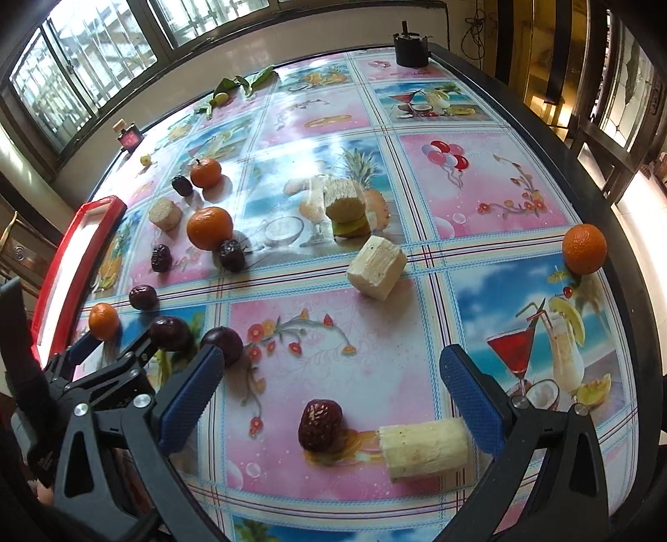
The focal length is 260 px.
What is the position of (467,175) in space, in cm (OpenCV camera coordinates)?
(10.9, -7.9, 17.2)

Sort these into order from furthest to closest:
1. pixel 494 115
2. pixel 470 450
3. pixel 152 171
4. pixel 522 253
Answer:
pixel 152 171 → pixel 494 115 → pixel 522 253 → pixel 470 450

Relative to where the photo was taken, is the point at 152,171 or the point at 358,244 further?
the point at 152,171

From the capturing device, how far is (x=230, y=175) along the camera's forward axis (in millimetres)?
234

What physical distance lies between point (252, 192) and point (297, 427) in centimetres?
18.8

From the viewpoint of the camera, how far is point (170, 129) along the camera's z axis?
397 millimetres

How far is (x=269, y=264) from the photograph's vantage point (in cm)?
17.2

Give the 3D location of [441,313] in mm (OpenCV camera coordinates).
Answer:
(62, 22, 132)

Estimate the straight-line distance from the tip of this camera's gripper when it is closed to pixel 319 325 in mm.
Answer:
19

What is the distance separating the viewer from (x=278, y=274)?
167 mm

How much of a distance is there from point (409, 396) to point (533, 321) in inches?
3.42

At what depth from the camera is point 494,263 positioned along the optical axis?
0.448 feet

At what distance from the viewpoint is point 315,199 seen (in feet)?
0.629

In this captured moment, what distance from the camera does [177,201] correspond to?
23.9 cm

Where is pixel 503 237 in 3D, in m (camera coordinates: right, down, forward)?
(0.116, -0.025, 0.143)

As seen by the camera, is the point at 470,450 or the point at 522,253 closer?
the point at 470,450

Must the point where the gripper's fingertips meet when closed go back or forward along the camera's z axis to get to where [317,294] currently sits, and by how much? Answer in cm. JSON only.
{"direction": "forward", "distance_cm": 2.6}

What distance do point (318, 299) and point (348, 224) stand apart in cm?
5.7

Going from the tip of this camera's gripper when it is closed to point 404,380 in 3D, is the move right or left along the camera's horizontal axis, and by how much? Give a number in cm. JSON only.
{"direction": "right", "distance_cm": 3.7}

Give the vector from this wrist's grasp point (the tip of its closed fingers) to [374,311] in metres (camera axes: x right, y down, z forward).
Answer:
(0.024, -0.016, 0.013)

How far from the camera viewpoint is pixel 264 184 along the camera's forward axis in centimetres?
21.4

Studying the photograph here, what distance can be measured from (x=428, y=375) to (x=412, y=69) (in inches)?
16.69

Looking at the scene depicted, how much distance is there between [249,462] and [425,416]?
10.0 centimetres

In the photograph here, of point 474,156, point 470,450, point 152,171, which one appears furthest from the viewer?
point 152,171

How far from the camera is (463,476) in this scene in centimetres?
8.5

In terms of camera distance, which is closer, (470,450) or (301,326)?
(470,450)

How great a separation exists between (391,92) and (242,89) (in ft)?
0.998
